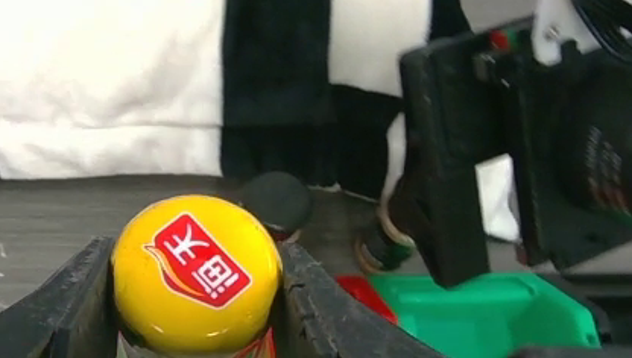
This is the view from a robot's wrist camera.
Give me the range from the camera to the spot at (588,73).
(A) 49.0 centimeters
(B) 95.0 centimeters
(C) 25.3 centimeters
(C) 25.3 centimeters
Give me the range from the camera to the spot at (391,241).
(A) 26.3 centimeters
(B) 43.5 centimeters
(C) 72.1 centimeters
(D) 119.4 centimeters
(B) 43.5 centimeters
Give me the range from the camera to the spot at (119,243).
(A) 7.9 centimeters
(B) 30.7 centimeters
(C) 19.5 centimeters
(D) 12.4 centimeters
(D) 12.4 centimeters
